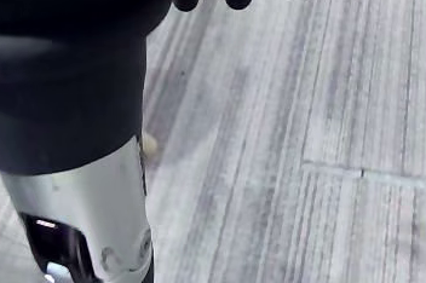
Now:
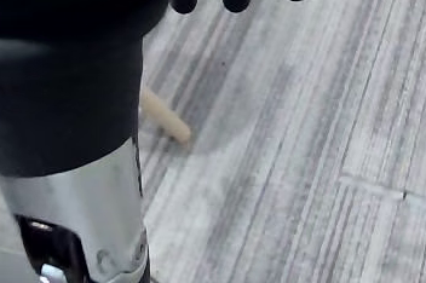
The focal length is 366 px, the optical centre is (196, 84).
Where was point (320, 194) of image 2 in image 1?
[285, 184]
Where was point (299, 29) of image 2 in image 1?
[250, 32]
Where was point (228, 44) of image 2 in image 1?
[185, 54]
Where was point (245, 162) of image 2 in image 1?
[212, 165]
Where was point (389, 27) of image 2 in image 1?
[330, 20]
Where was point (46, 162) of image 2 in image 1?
on the gripper
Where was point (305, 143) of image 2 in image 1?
[267, 138]
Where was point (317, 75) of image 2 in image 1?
[271, 72]
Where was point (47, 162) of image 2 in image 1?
on the gripper
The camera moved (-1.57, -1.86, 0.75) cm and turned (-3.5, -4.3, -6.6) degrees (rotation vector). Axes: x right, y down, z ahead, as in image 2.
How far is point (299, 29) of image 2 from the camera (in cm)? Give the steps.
Same point in image 1: (250, 32)
Lens distortion: small
Without the rotation = (250, 32) rotated by (3.5, 4.3, 6.6) degrees = (286, 16)
Disparity in x = 286 - 299 = -13 px
Pixels from centre = 286 - 196 = 90 px
Depth = (focal length × move right - pixels from centre × move ahead) / disparity = (366 × (-1.57) - 90 × 0.75) / (-13) = (-574.62 - 67.5) / (-13) = -642.12 / (-13) = 49.4 cm
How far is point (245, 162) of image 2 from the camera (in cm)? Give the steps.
Same point in image 1: (212, 165)
Lens distortion: small
Without the rotation = (212, 165) rotated by (3.5, 4.3, 6.6) degrees = (231, 145)
Disparity in y = 145 - 162 = -17 px
Pixels from centre = 145 - 84 = 61 px
Depth = (focal length × move down - pixels from centre × move ahead) / disparity = (366 × (-1.86) - 61 × 0.75) / (-17) = (-680.76 - 45.75) / (-17) = -726.51 / (-17) = 42.7 cm
